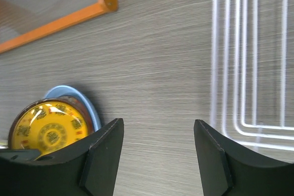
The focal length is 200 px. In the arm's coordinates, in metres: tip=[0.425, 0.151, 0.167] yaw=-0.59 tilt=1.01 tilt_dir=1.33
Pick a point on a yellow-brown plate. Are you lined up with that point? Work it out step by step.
Yellow-brown plate: at (47, 130)
Spot straight below the gripper: (209, 117)
Gap right in the image ≈ -0.289 m
Gap up in the image ≈ -0.031 m
Image right, in the arm's axes = (cos(yaw), sin(yaw)) = (cos(-0.59), sin(-0.59)) = (0.831, -0.556)
Image up, in the arm's axes = (-sin(yaw), cos(yaw)) = (0.556, 0.831)
Move = gap right · image right + gap up · image up = -0.289 · (0.831, -0.556) + (-0.031) · (0.556, 0.831) = (-0.257, 0.135) m
Goal = tip + move = (0.425, 0.151) + (-0.257, 0.135) = (0.168, 0.286) m
Distance to move = √((-0.257)² + 0.135²) = 0.290 m
Lined up (within 0.02 m)? 0.290 ≥ 0.02, so no
